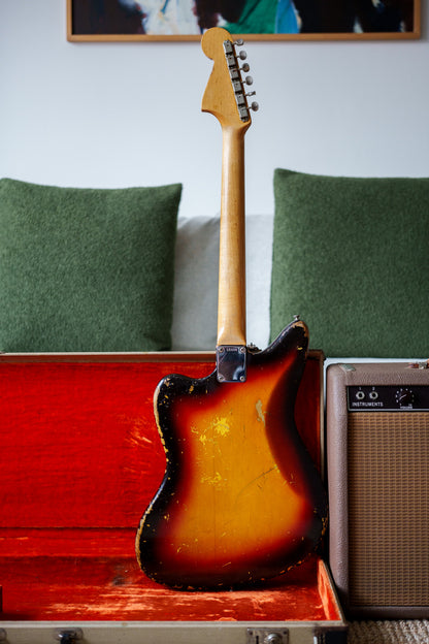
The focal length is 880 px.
Input: In the real world, how wide is the guitar neck?
(A) 2 cm
(B) 1 cm
(C) 5 cm
Output: (C)
Input: Can you estimate how wide the guitar headstock actually is?
(A) 9 cm
(B) 15 cm
Output: (A)
Input: Camera distance of the guitar neck?
(A) 172 cm
(B) 334 cm
(C) 648 cm
(D) 1260 cm
Output: (A)
